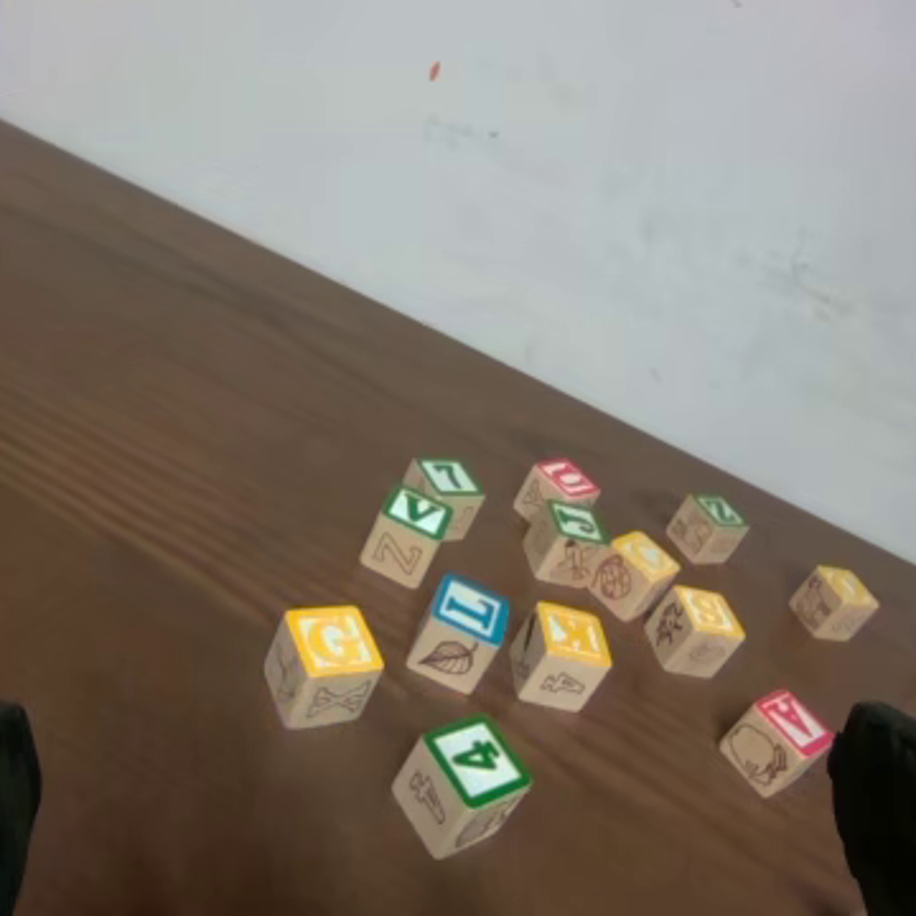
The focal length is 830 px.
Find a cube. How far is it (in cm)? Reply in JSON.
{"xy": [464, 777], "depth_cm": 26.6}
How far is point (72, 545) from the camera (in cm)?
32.4
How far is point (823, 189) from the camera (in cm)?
52.6
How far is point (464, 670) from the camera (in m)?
0.33
